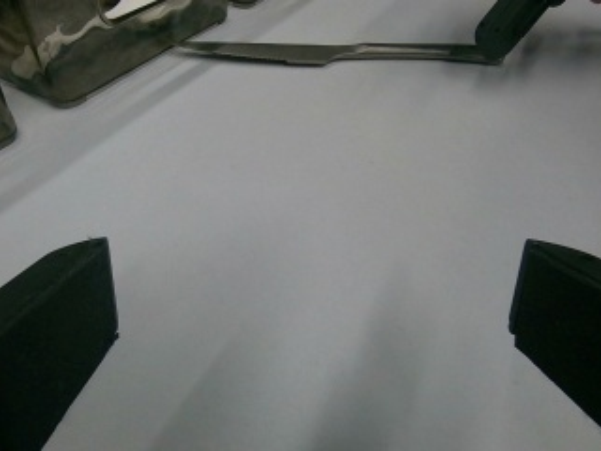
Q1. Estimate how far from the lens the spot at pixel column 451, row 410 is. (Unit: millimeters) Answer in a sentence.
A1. It's roughly 135 millimetres from the lens.

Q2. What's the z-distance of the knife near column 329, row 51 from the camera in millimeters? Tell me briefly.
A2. Roughly 270 millimetres.

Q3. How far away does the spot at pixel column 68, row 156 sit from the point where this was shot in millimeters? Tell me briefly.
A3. Roughly 181 millimetres.

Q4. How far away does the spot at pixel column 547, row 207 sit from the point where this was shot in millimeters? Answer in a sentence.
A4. The depth is 208 millimetres.

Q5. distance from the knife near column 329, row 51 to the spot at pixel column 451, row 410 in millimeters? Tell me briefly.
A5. Somewhere around 223 millimetres.

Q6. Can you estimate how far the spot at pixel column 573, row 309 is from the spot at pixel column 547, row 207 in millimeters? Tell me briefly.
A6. roughly 156 millimetres

